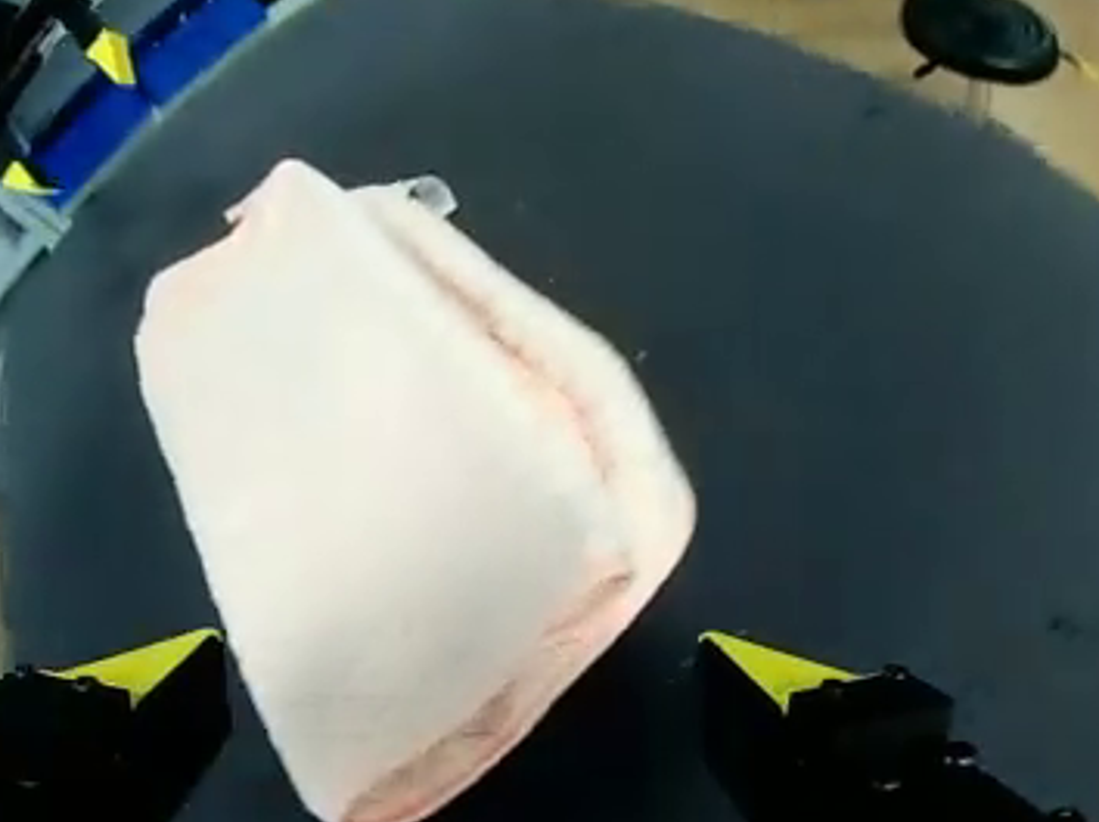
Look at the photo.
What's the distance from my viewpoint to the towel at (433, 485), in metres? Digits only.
0.239
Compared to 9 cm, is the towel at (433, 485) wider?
Yes.
